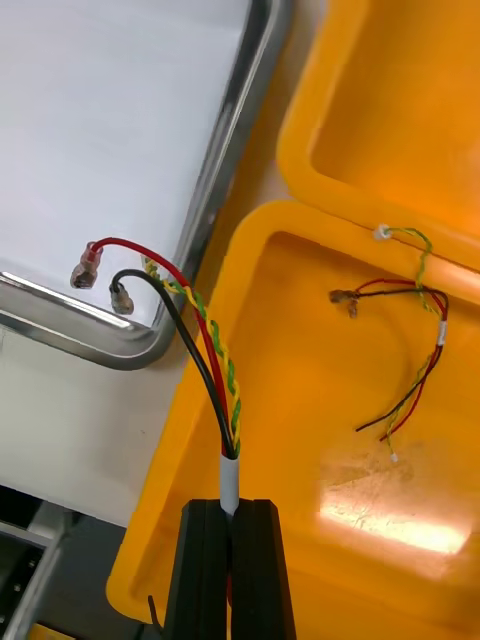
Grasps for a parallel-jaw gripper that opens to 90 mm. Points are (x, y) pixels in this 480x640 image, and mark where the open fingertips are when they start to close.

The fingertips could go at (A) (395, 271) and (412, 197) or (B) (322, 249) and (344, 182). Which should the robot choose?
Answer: A

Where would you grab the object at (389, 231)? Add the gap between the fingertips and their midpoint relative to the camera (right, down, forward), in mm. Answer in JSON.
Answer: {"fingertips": [[391, 270], [417, 204]], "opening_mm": 32, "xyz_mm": [83, -39, 189]}

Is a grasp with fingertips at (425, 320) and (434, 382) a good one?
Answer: No

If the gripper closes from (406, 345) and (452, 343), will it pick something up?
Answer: Yes

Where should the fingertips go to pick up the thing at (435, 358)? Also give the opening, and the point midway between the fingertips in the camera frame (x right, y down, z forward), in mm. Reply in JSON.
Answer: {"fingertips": [[409, 346], [451, 344]], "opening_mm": 28, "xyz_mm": [134, 17, 264]}

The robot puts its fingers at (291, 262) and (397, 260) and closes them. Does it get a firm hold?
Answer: No

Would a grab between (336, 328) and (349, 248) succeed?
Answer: Yes

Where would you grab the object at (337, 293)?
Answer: [[341, 327], [349, 250]]

